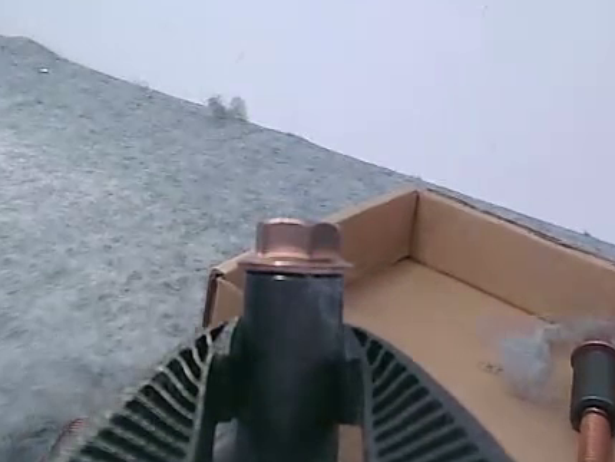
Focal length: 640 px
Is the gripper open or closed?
Closed around an object.
how far is the spot at pixel (65, 40) from the spot located at (300, 243) in real life
Reply in plain English.
Approximately 64.9 cm.
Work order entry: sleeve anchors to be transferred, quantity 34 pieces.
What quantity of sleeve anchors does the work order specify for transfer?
The work order specifies 34 pieces.
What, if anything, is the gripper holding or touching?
The gripper is holding a dark cylindrical part topped by a copper-coloured hexagonal head.
How far is the spot at pixel (234, 231) to the dark cylindrical sleeve located at (288, 337)? Reply in plain English.
Close to 26.6 cm.
depth check: the spot located at (300, 243) vs the spot at pixel (234, 231), which is farther
Reply in plain English.
That's the spot at pixel (234, 231).
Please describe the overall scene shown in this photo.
Two ribbed, dark gripper fingers hold a dark cylinder with a copper-coloured hexagonal head in the foreground. Behind them, a shallow brown cardboard box containing another dark and copper-coloured part rests on a mottled grey surface. A plain, pale area fills the upper part of the view.
Tell me which of the dark cylindrical sleeve located at (288, 337) and the spot at pixel (387, 327) is more distant from the lens. Reply in plain English.
The spot at pixel (387, 327) is more distant.
